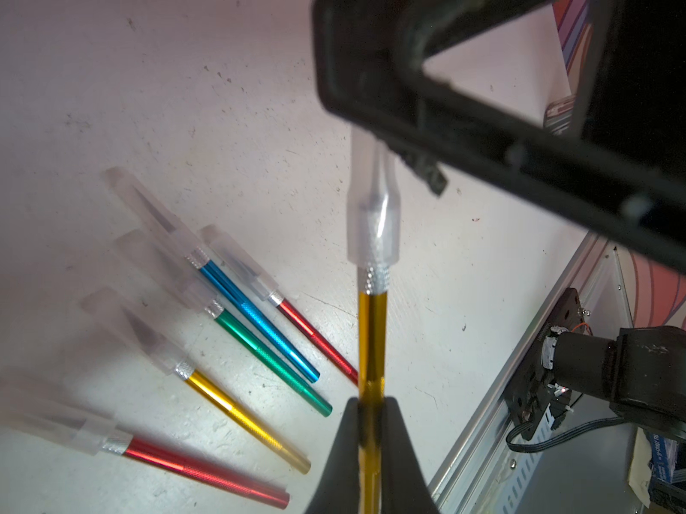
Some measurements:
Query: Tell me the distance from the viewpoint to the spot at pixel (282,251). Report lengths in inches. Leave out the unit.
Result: 7.0
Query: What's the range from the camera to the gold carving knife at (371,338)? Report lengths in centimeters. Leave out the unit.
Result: 7.7
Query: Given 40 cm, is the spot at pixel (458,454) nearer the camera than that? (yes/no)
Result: yes
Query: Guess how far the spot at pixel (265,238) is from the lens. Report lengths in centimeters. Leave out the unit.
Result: 17.3
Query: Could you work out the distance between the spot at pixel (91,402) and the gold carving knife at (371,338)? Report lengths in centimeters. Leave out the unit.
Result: 13.6
